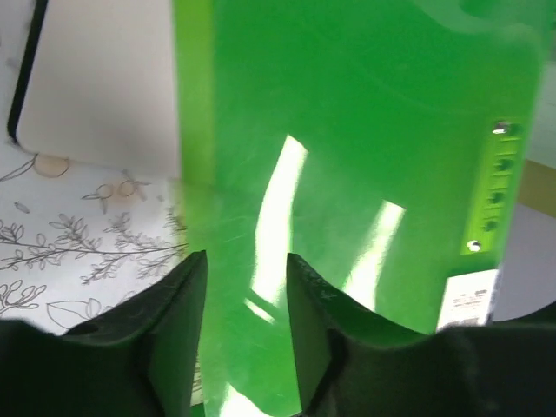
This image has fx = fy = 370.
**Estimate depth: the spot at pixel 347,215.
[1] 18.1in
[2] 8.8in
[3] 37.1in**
[2] 8.8in

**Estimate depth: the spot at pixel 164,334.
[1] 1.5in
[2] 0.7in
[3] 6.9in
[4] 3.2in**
[4] 3.2in

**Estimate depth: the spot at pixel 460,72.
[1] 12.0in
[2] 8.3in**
[2] 8.3in

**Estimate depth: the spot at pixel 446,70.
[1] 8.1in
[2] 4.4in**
[1] 8.1in

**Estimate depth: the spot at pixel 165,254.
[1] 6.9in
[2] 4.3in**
[1] 6.9in

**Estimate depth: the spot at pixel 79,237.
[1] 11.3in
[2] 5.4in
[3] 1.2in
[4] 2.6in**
[2] 5.4in

